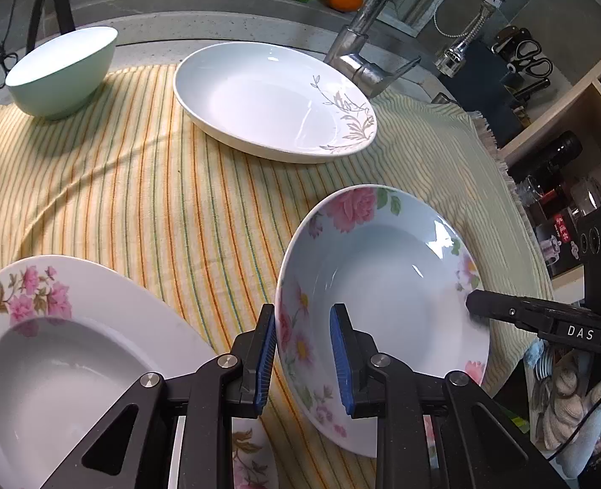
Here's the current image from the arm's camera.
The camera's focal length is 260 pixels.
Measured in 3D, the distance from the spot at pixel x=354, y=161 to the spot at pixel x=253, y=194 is 105 millimeters.
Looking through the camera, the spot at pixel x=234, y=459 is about 85 millimeters away.
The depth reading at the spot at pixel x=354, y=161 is 222 millimeters.
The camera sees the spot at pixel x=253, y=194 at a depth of 166 millimeters.
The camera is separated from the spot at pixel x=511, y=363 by 217 millimeters.
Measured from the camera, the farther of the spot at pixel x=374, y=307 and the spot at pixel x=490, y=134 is the spot at pixel x=490, y=134.
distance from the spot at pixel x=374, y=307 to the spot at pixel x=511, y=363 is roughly 244 millimeters
